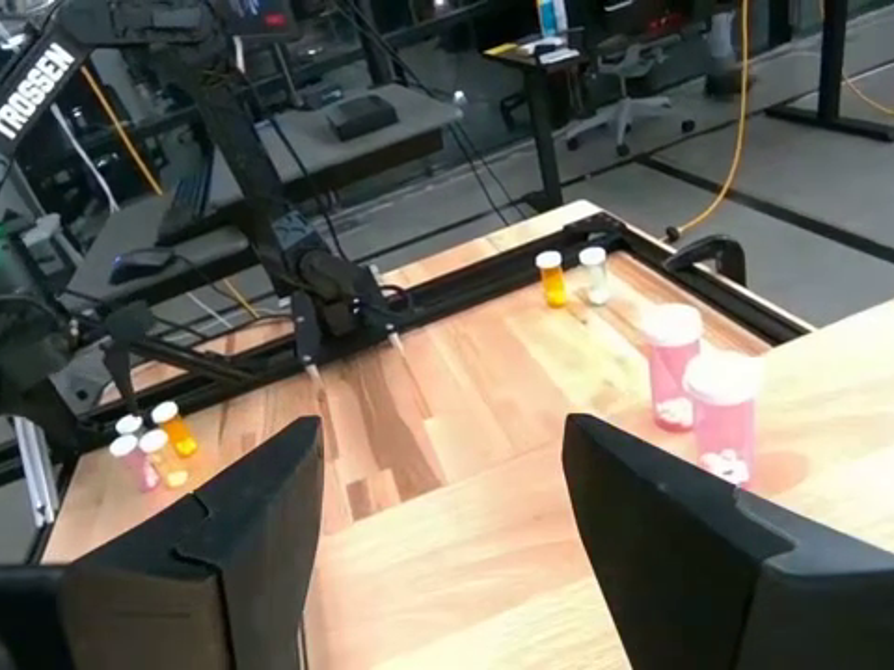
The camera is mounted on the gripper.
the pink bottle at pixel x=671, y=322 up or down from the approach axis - down
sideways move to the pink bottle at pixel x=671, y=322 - right: 11.5 cm
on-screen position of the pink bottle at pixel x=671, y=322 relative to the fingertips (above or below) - above
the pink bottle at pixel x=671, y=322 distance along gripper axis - 16.4 cm
